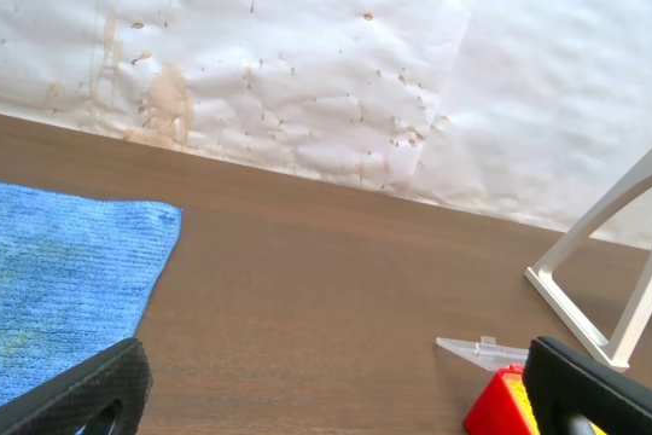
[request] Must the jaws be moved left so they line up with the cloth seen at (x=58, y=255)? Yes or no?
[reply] yes
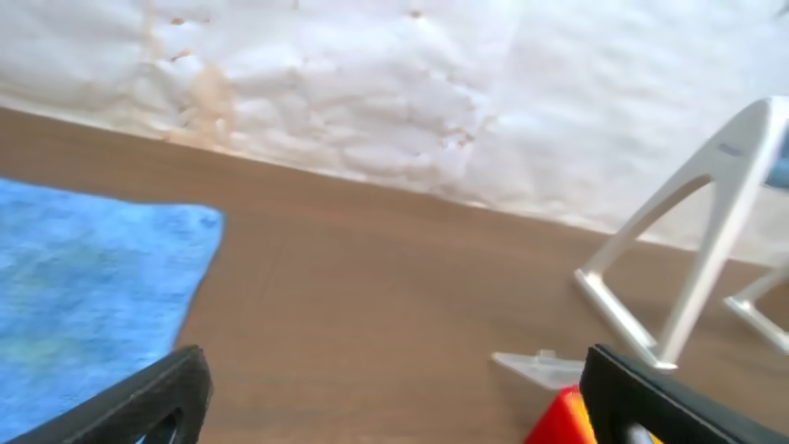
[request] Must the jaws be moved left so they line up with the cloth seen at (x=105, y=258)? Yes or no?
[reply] yes
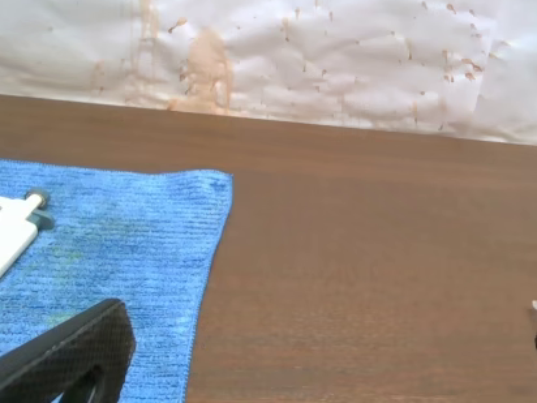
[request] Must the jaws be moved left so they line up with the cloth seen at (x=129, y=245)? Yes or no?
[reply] yes
